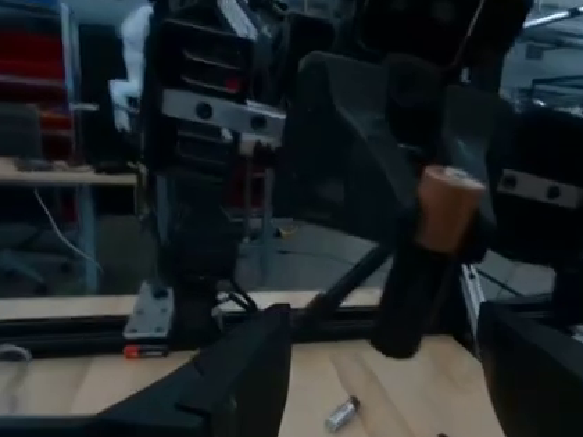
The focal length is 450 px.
The side of the gripper that the battery at column 425, row 264 is on is the right.
The up/down move of the end effector in its own frame that lines it up with the battery at column 425, row 264 is 1.4 cm up.
